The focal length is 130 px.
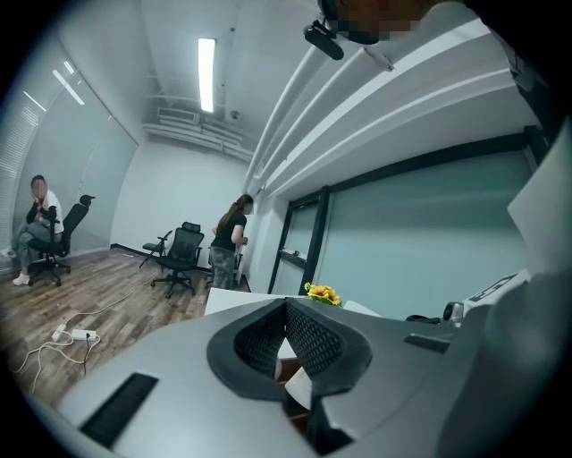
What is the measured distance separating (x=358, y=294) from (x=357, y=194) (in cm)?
84.6

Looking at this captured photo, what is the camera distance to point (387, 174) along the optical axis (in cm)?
83.4

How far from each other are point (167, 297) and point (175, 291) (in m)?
0.260

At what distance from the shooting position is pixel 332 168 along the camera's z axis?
1066 mm

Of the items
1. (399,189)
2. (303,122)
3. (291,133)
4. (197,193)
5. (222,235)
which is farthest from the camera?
(197,193)

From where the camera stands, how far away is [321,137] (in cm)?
100.0

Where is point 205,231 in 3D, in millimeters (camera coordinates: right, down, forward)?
(-1751, 27, 2683)

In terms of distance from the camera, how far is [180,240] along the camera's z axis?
1.991 metres

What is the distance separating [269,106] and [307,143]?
147.3cm

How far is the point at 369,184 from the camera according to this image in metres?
1.013

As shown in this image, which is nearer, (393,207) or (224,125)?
(393,207)

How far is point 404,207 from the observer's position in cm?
71.9

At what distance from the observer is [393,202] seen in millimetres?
796

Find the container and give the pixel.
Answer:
(288,368)

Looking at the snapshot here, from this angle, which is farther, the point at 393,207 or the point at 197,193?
the point at 197,193

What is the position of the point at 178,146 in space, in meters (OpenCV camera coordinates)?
(-2.464, -1.926, 2.315)

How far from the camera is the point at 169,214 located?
233.6 cm

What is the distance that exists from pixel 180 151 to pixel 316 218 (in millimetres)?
3326
